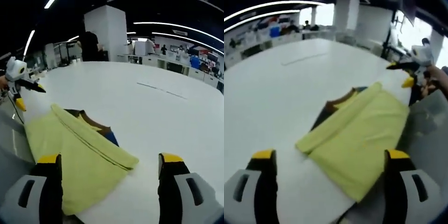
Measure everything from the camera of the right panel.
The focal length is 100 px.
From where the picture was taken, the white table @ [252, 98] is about 0.256m away.
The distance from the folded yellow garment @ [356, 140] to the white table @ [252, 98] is 0.361m.
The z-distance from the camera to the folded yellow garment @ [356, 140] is 0.214m.
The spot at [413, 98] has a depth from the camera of 0.380m.
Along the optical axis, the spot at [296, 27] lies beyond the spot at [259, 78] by 1.347m.
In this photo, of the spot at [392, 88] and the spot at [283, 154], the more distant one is the spot at [392, 88].
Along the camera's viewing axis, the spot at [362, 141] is 0.214m out.
